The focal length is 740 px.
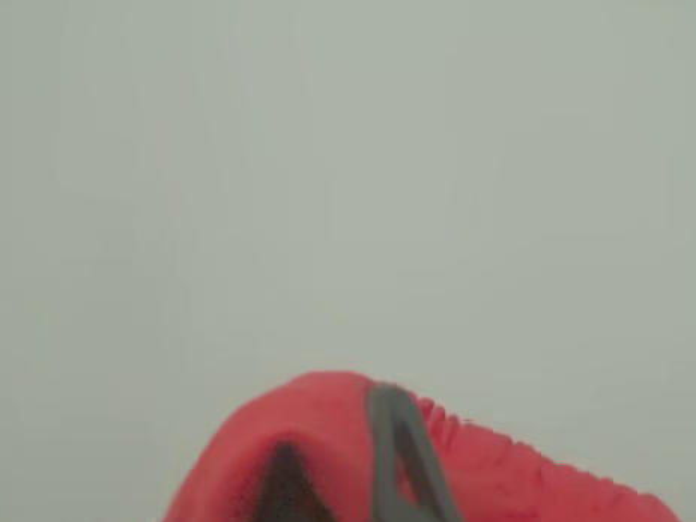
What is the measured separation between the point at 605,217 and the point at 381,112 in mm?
181

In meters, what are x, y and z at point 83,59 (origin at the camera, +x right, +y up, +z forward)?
(-0.214, 0.161, 0.620)

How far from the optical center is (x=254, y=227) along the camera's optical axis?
24.21 inches

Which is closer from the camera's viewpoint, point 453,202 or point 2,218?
point 453,202

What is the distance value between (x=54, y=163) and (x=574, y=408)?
1.579 feet

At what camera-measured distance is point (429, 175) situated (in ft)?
1.862

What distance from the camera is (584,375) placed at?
22.52 inches

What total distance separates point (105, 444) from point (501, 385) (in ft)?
1.270

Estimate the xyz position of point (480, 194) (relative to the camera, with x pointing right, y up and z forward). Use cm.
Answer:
(9.8, 4.8, 56.1)

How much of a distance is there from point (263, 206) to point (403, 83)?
5.78 inches

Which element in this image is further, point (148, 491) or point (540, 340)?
point (148, 491)

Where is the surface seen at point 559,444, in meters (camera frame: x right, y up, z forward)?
(0.172, -0.149, 0.589)

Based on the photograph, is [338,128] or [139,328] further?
[139,328]

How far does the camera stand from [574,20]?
51.6 centimetres

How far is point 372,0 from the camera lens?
54.9cm

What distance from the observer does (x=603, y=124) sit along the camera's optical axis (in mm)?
528

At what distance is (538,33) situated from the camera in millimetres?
525

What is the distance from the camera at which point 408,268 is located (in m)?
0.590

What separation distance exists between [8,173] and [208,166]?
0.192 meters

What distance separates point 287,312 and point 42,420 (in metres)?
0.294

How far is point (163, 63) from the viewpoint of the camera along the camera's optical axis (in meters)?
0.603
